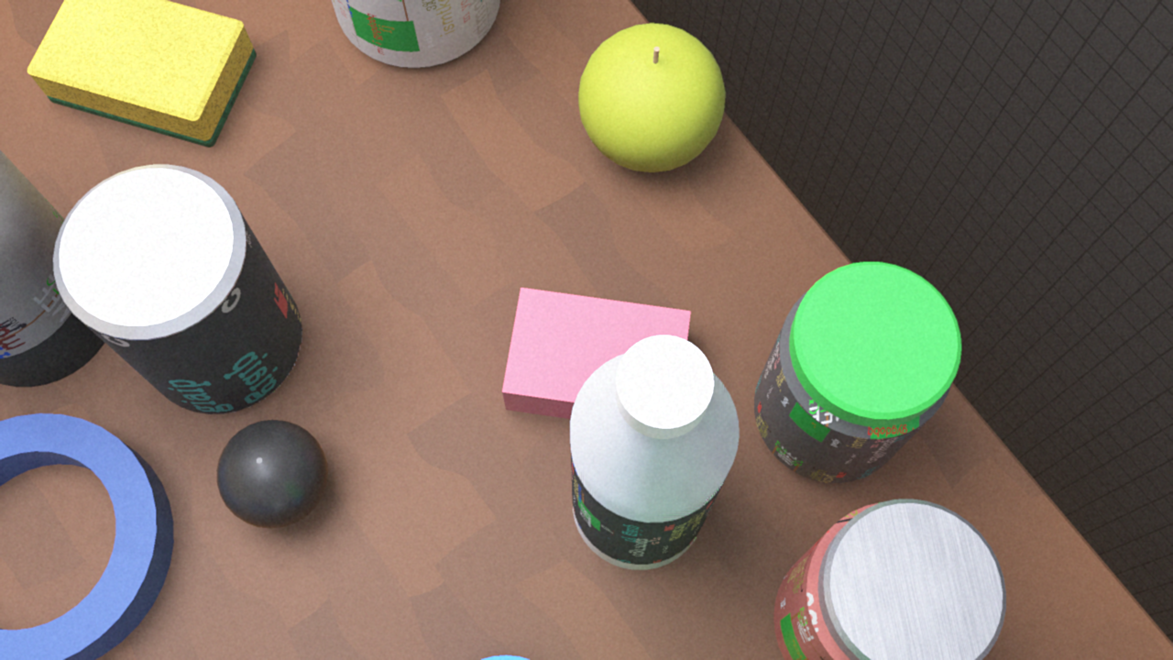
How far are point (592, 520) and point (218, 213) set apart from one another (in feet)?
0.618

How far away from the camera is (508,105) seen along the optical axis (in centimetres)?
61.3

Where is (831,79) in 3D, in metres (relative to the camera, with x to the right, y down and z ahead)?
(0.242, -0.247, 1.196)

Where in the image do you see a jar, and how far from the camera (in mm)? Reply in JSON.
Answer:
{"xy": [893, 588], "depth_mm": 425}

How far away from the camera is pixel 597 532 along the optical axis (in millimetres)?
488

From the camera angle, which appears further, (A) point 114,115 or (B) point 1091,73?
(B) point 1091,73

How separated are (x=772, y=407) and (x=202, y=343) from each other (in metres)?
0.234

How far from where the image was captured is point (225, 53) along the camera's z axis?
0.590m

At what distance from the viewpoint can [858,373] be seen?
45.8cm

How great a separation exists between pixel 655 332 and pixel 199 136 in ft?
0.806

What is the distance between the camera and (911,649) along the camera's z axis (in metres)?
0.418

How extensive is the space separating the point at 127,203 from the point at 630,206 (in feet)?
0.771

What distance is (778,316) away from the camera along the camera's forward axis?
1.885 feet

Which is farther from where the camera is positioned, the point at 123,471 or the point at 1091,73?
the point at 1091,73

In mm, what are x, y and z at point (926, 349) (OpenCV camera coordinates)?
(129, 7, 461)

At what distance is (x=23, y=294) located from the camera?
0.494m

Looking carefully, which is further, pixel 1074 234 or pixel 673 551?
pixel 1074 234

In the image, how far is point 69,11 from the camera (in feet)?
1.958
